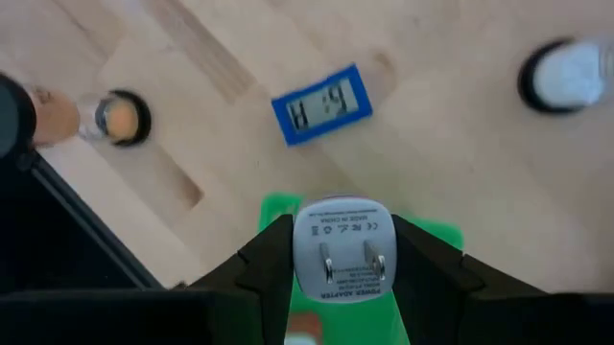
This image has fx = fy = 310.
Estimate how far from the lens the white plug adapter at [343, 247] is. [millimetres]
Depth: 91 millimetres.
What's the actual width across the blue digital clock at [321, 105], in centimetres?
3.3 centimetres wide.
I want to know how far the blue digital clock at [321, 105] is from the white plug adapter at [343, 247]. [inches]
roughly 5.5 inches
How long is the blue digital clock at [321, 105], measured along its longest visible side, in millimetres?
I'd put the blue digital clock at [321, 105] at 63 millimetres.
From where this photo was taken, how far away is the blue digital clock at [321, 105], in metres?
Its depth is about 0.213 metres.
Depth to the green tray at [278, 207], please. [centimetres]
20.2 centimetres.
